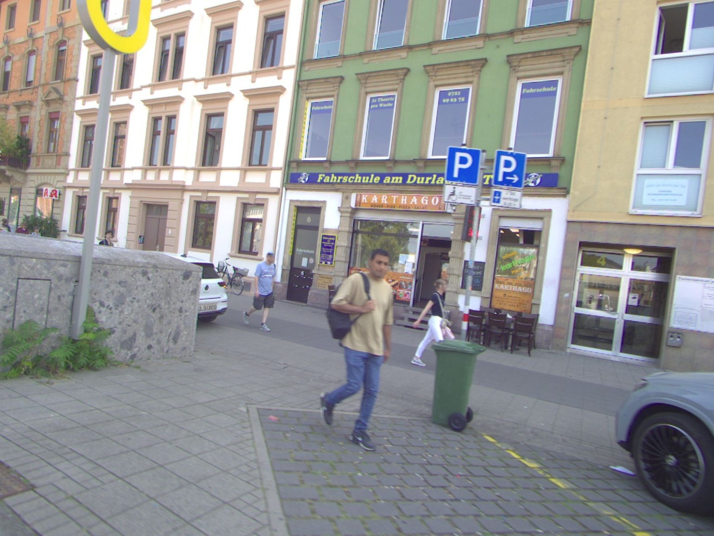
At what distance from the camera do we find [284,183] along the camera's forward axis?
15.8m

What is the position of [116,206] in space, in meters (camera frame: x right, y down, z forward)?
(-12.36, -3.03, 22.09)

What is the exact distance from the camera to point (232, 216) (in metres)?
17.0

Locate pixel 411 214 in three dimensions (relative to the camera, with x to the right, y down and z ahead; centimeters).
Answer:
(168, -160, 1397)

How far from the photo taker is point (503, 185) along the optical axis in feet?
18.1

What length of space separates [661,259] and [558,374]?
7.67 meters

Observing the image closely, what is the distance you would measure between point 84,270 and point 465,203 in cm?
448

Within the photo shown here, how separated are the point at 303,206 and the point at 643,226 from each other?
9.99 meters

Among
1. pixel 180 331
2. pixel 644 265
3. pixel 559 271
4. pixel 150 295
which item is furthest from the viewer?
pixel 644 265

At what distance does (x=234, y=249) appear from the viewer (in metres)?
16.9

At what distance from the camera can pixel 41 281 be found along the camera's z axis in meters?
4.42

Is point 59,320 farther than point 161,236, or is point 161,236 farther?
point 161,236

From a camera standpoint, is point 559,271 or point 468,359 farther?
point 559,271

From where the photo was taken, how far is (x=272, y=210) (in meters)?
16.1

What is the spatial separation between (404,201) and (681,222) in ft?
22.3

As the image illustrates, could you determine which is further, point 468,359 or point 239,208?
point 239,208

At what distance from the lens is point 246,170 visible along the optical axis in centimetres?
1680

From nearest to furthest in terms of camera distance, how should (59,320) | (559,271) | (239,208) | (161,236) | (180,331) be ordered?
(59,320) < (180,331) < (559,271) < (239,208) < (161,236)

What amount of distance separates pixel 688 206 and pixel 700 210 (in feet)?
0.83

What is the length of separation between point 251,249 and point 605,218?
11575 millimetres

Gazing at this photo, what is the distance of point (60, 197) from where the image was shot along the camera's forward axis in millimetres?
22257

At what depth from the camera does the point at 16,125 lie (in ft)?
81.8

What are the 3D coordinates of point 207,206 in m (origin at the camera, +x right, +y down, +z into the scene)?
(-6.93, -2.76, 20.17)
